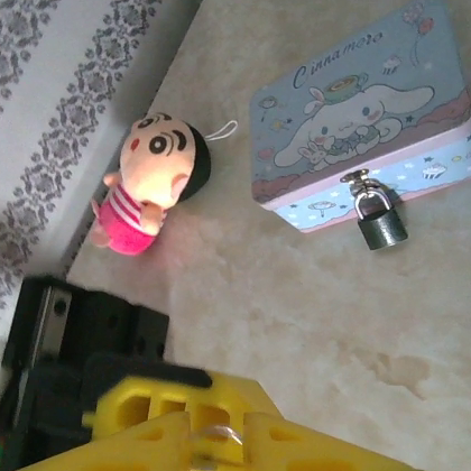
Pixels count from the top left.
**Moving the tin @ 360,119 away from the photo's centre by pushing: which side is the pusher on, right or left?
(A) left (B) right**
A

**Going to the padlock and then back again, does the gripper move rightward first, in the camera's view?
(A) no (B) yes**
B

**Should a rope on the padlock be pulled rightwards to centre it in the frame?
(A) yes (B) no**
B

